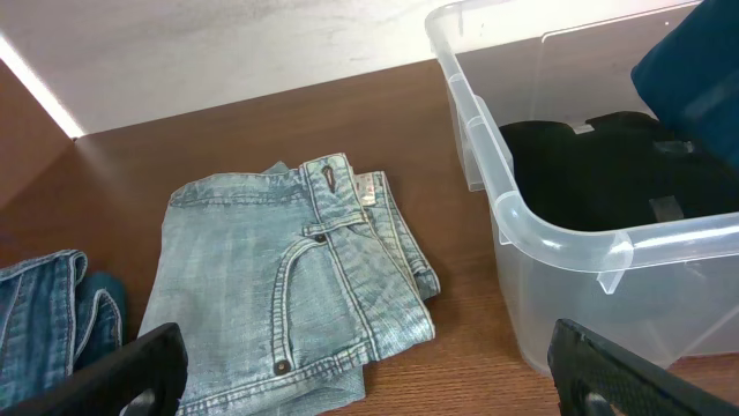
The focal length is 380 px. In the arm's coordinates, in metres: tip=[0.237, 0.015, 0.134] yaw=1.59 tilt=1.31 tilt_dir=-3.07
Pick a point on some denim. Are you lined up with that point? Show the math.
Denim: at (289, 294)
Spot straight below the gripper: below the image
Error right in the image ≈ -0.083 m
Error up in the image ≈ 0.110 m
Image right, in the arm's axes = (cos(yaw), sin(yaw)) = (cos(1.59), sin(1.59)) = (-0.019, 1.000)
Image up, in the arm's axes = (-sin(yaw), cos(yaw)) = (-1.000, -0.019)
Move = error right * image right + error up * image up = -0.083 * (-0.019, 1.000) + 0.110 * (-1.000, -0.019) = (-0.108, -0.085) m
New position = tip + move = (0.237, 0.015) + (-0.108, -0.085) = (0.129, -0.070) m
Length of the move = sqrt((-0.108)^2 + (-0.085)^2) = 0.137 m
Lined up (within 0.02 m)? 0.137 >= 0.02, so no
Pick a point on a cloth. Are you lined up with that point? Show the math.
Cloth: at (62, 310)
Spot straight below the gripper: below the image
Error right in the image ≈ -0.235 m
Error up in the image ≈ 0.097 m
Image right, in the arm's axes = (cos(yaw), sin(yaw)) = (cos(1.59), sin(1.59)) = (-0.019, 1.000)
Image up, in the arm's axes = (-sin(yaw), cos(yaw)) = (-1.000, -0.019)
Move = error right * image right + error up * image up = -0.235 * (-0.019, 1.000) + 0.097 * (-1.000, -0.019) = (-0.093, -0.237) m
New position = tip + move = (0.237, 0.015) + (-0.093, -0.237) = (0.144, -0.222) m
Length of the move = sqrt((-0.093)^2 + (-0.237)^2) = 0.255 m
Lined up (within 0.02 m)? 0.255 >= 0.02, so no
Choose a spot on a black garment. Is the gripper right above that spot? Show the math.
Black garment: at (594, 173)
Spot straight below the gripper: below the image
Error right in the image ≈ 0.126 m
Error up in the image ≈ 0.140 m
Image right, in the arm's axes = (cos(yaw), sin(yaw)) = (cos(1.59), sin(1.59)) = (-0.019, 1.000)
Image up, in the arm's axes = (-sin(yaw), cos(yaw)) = (-1.000, -0.019)
Move = error right * image right + error up * image up = 0.126 * (-0.019, 1.000) + 0.140 * (-1.000, -0.019) = (-0.142, 0.123) m
New position = tip + move = (0.237, 0.015) + (-0.142, 0.123) = (0.095, 0.138) m
Length of the move = sqrt((-0.142)^2 + 0.123^2) = 0.188 m
Lined up (within 0.02 m)? 0.188 >= 0.02, so no
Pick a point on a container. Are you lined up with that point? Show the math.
Container: at (539, 57)
Spot straight below the gripper: below the image
Error right in the image ≈ 0.141 m
Error up in the image ≈ 0.287 m
Image right, in the arm's axes = (cos(yaw), sin(yaw)) = (cos(1.59), sin(1.59)) = (-0.019, 1.000)
Image up, in the arm's axes = (-sin(yaw), cos(yaw)) = (-1.000, -0.019)
Move = error right * image right + error up * image up = 0.141 * (-0.019, 1.000) + 0.287 * (-1.000, -0.019) = (-0.290, 0.136) m
New position = tip + move = (0.237, 0.015) + (-0.290, 0.136) = (-0.053, 0.151) m
Length of the move = sqrt((-0.290)^2 + 0.136^2) = 0.320 m
Lined up (within 0.02 m)? 0.320 >= 0.02, so no
